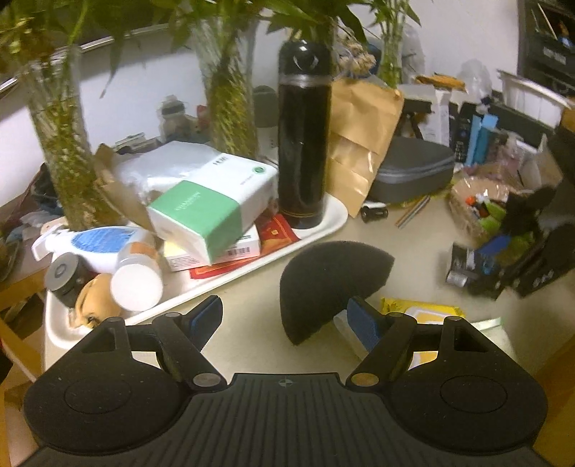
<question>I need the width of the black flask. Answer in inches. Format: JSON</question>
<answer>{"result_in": 2.4}</answer>
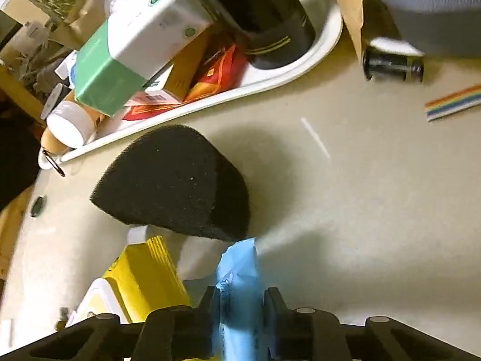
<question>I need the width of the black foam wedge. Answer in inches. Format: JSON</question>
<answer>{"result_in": 2.8}</answer>
